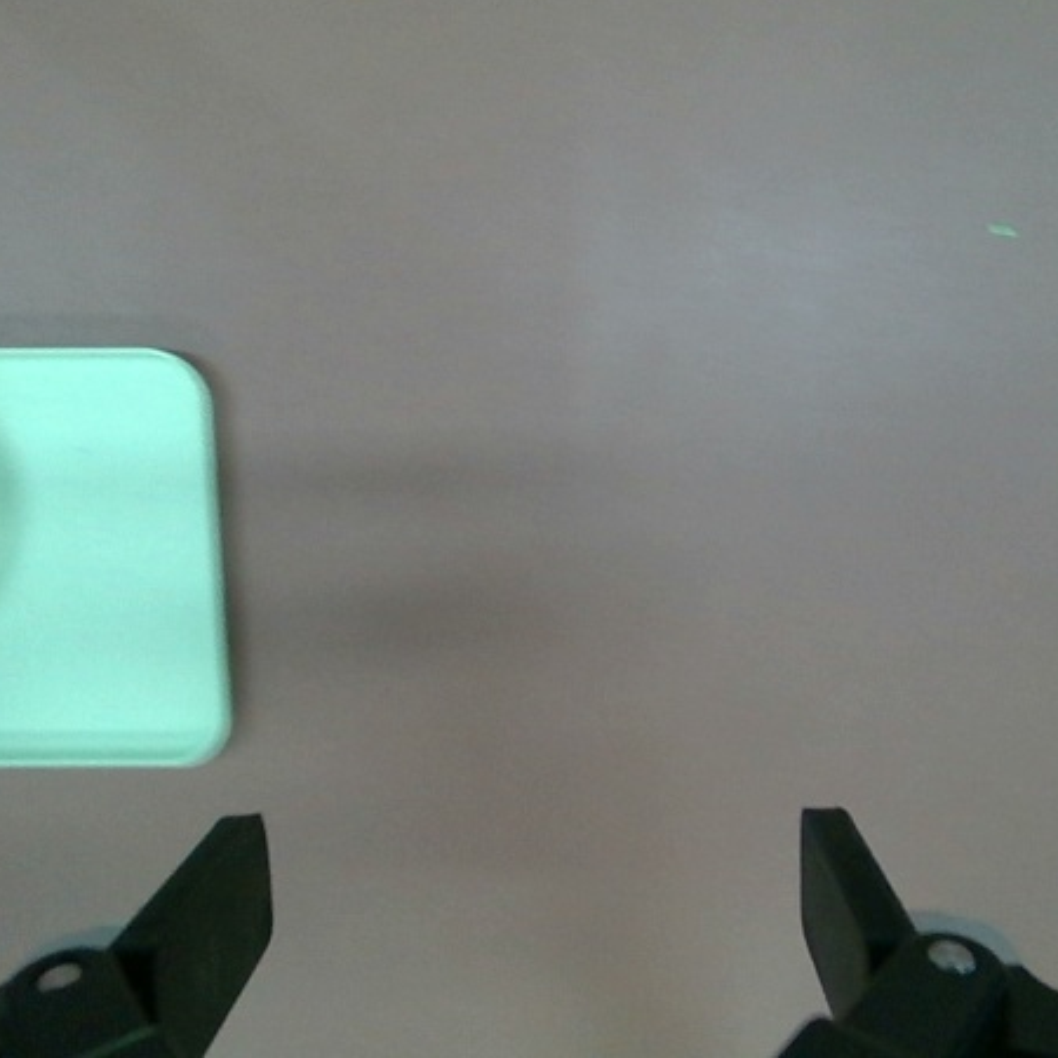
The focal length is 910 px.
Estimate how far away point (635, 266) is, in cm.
54.1
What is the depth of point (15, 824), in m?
0.601
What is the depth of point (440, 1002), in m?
0.623
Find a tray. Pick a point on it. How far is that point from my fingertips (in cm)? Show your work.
Where the fingertips would meet: at (536, 828), depth ≈ 16.4 cm
Tray: at (76, 640), depth ≈ 57.7 cm
Ahead = object depth − fingertip depth = 57.7 − 16.4 = 41.3 cm
Right of the fingertips ≈ -32.1 cm
Down from the fingertips ≈ 3.2 cm
Distance = √(ahead² + right² + down²) = √(41.3² + (-32.1)² + 3.2²) = 52.4 cm
